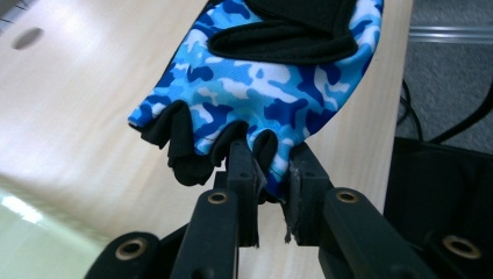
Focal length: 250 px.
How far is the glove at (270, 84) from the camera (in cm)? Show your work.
Actual span ~ 6.1 cm
Edge pixels: (189, 31), (327, 121)
Span in the image = sqrt((327 - 189)**2 + (121 - 31)**2) = 165 px
Distance from the camera = focal length * actual span / span in the image = 250 * 6.1 / 165 = 9.2 cm
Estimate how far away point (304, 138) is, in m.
0.09
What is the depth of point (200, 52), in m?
0.09
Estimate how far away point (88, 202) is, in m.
0.21
